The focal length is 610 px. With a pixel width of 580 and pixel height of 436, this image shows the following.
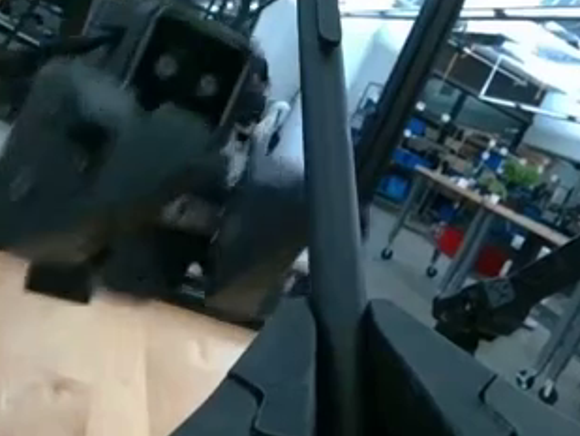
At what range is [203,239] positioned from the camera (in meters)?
0.221

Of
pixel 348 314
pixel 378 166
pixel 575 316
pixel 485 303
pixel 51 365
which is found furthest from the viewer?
pixel 575 316

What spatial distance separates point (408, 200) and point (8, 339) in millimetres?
5327

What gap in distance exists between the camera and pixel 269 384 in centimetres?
7.2

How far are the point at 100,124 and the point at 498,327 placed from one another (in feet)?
2.365

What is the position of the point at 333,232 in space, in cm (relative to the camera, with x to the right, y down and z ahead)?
(0.7, 0.2, 10.3)

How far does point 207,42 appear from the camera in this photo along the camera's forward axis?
23.3 cm

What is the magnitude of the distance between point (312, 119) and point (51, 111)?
10.5 cm

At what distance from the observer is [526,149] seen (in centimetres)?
546.3

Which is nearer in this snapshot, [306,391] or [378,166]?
[306,391]

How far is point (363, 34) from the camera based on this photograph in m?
4.981

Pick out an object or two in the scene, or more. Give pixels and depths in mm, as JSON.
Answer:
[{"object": "slim black pen", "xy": [327, 245], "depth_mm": 102}]

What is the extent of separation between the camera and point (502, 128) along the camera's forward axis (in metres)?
5.520

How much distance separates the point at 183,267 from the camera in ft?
0.746

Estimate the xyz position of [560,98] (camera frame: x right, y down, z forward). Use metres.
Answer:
(2.403, -1.062, 5.408)

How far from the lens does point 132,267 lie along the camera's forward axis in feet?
0.736

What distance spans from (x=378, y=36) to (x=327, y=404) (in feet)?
16.872

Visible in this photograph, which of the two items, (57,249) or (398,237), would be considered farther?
(398,237)
